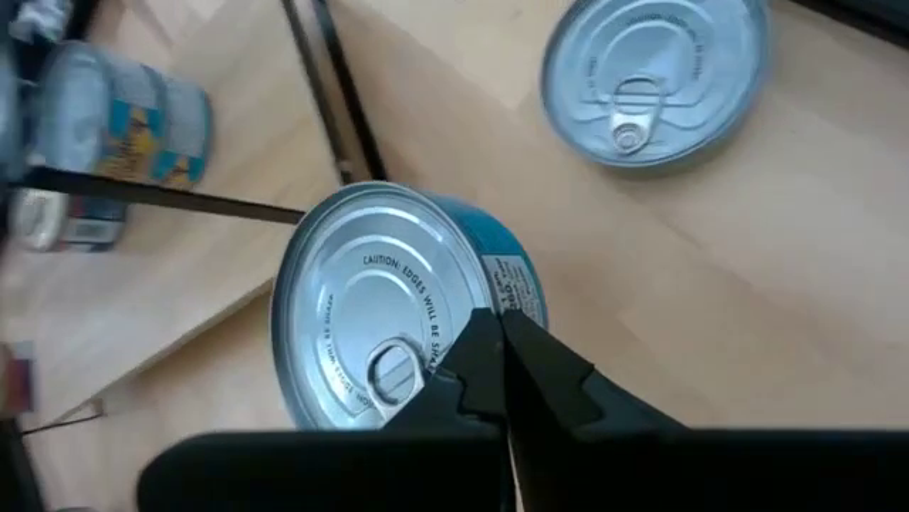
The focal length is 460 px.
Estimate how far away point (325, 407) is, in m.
0.139
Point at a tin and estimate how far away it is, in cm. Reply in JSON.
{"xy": [402, 258], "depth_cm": 12.6}
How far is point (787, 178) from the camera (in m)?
0.187
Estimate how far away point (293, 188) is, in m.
0.268
